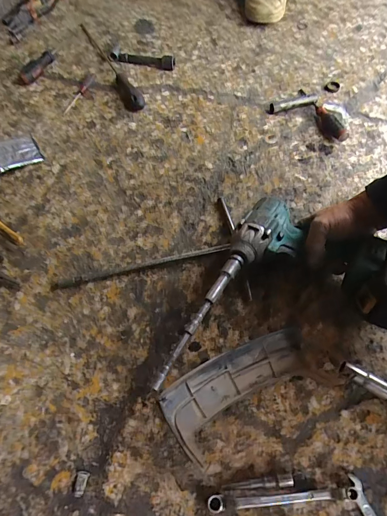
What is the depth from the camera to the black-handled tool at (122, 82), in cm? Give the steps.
Edge pixels: (83, 24), (132, 112)
Physical size across the line of sight ≈ 22.0 cm
Size in pixels = √((132 - 83)² + (112 - 24)²) = 101 px
Focal length ≈ 320 px
Distance from the camera = focal length · physical size / size in pixels = 320 · 22.0 / 101 = 69.7 cm
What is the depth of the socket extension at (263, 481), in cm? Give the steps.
Edge pixels: (223, 486), (293, 480)
Physical size across the line of sight ≈ 8.2 cm
Size in pixels = √((293 - 223)² + (486 - 480)²) = 70 px
Distance from the camera = focal length · physical size / size in pixels = 320 · 8.2 / 70 = 37.5 cm
